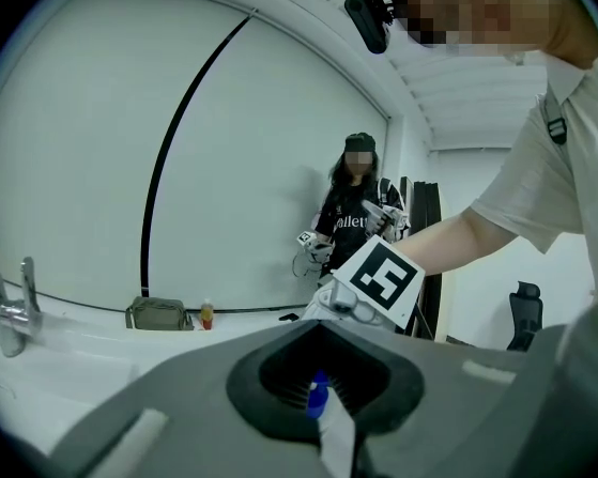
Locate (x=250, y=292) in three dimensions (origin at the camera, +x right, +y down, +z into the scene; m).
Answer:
(-0.307, 0.336, 0.981)

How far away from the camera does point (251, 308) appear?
3.286 ft

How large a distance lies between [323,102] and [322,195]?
756mm

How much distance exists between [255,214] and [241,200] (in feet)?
0.365

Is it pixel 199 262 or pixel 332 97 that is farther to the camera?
pixel 332 97

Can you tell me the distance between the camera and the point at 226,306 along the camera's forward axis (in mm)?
906

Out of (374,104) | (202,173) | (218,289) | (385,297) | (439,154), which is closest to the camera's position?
(385,297)

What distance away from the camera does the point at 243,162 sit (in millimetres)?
831

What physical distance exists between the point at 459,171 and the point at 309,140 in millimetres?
2259

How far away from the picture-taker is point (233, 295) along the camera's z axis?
0.923 metres

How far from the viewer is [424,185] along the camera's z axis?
4.226 feet

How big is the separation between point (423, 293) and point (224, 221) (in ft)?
5.568

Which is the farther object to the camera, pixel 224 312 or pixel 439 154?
pixel 439 154

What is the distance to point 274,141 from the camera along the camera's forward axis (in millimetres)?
898

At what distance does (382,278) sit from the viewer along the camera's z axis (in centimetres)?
14.4

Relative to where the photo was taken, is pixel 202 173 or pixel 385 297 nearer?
pixel 385 297

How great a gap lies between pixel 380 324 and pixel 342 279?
7.0 centimetres

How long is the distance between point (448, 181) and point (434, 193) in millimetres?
1048

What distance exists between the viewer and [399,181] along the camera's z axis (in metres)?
1.396

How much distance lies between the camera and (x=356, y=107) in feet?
3.979

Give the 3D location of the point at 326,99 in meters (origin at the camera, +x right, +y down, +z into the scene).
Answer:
(0.194, -1.111, 1.034)

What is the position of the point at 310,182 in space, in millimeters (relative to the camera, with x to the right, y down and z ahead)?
(78, -397, 1087)

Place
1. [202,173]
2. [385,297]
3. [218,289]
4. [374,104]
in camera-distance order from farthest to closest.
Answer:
[374,104], [218,289], [202,173], [385,297]
